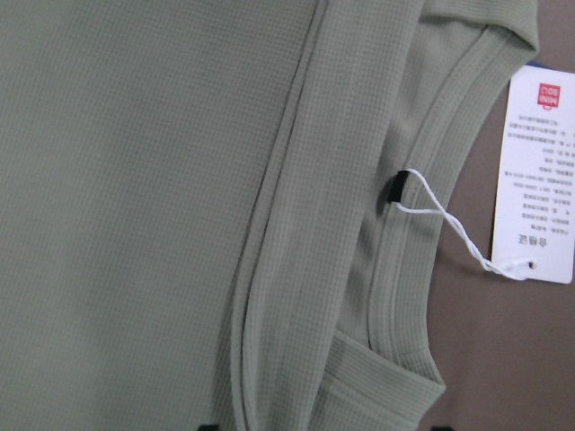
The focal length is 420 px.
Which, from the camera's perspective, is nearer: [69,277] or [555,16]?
[69,277]

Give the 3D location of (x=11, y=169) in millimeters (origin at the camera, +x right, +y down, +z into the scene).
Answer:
(-120, -19, 179)

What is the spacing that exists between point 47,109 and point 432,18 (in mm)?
180

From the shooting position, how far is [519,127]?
19.9 centimetres

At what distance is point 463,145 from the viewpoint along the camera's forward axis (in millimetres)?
195

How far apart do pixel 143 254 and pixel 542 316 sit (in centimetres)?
18.6

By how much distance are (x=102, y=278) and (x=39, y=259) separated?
0.092ft

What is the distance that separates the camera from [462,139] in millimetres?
195

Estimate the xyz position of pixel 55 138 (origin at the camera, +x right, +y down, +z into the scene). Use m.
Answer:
(-0.101, -0.033, 0.180)

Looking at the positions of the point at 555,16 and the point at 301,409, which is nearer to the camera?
the point at 301,409

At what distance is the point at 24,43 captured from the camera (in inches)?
7.11

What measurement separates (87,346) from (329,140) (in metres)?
0.137

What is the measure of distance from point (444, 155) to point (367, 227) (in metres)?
0.050

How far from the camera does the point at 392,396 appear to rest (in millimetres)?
180

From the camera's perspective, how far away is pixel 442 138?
0.194 metres

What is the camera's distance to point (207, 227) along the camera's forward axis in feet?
0.600

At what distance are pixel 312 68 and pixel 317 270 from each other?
0.090 m

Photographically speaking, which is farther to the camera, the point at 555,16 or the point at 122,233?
the point at 555,16

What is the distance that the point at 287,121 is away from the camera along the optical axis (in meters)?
0.186

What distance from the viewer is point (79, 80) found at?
0.182m

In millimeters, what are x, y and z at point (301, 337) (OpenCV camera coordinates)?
(5, 53, 178)
